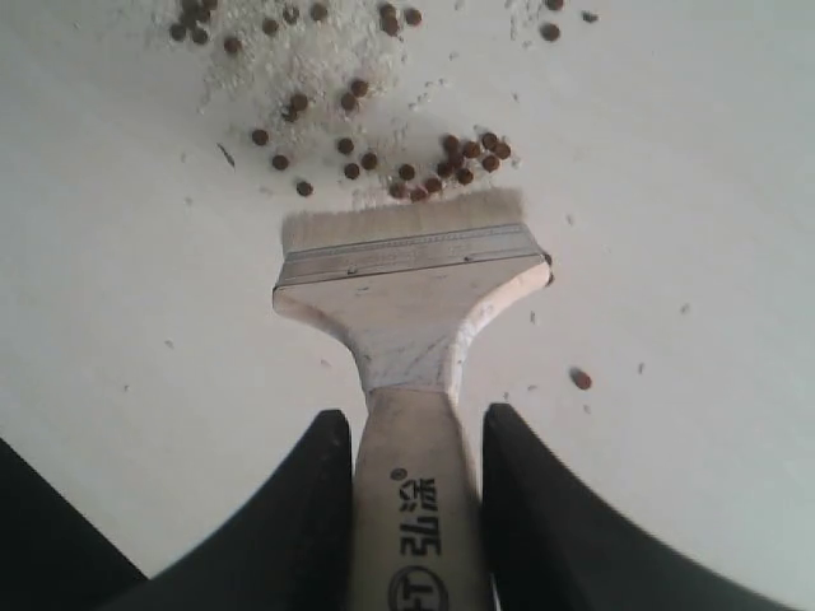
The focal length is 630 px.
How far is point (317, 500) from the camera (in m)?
0.086
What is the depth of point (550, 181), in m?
0.298
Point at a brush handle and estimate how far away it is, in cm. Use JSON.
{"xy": [417, 573], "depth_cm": 9.0}
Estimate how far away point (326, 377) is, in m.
0.330
